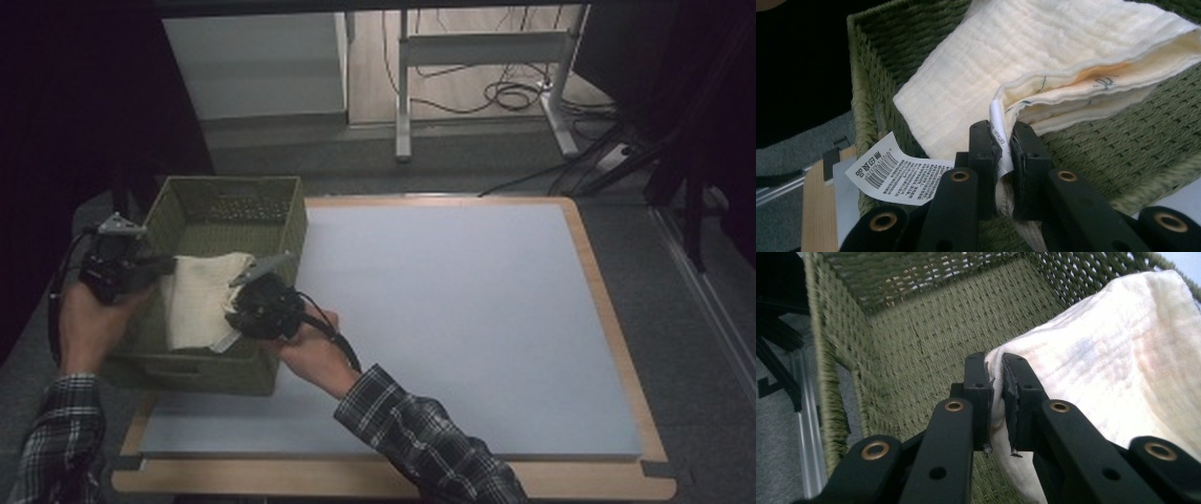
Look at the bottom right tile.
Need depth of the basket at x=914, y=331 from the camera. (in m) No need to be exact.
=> 0.30
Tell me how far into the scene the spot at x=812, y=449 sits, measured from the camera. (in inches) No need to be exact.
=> 36
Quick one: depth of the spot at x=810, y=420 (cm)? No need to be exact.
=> 98
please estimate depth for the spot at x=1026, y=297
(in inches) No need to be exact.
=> 12
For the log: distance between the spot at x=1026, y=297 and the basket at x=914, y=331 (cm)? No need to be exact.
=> 16
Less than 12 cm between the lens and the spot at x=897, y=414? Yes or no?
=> no
